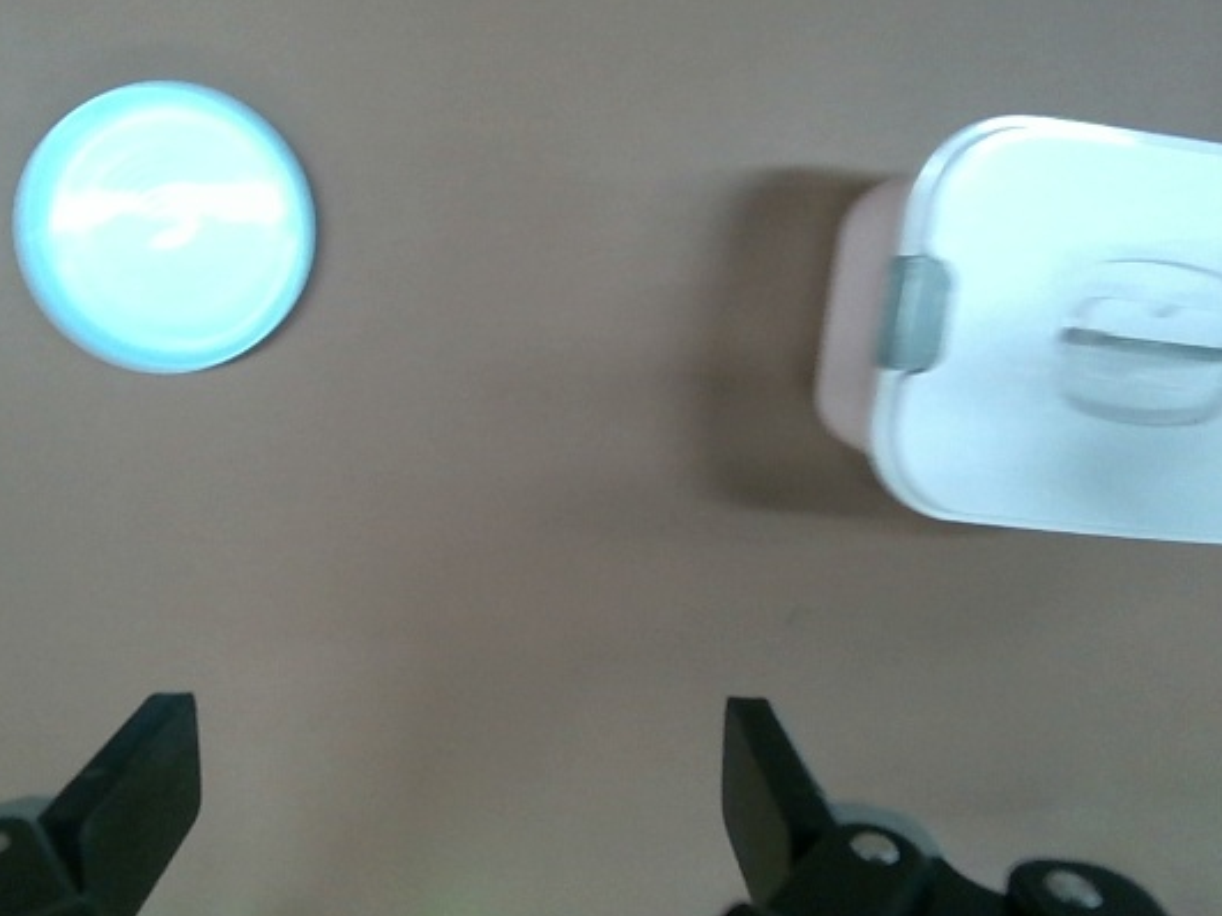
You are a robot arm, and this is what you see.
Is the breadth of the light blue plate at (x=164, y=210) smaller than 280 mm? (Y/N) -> Y
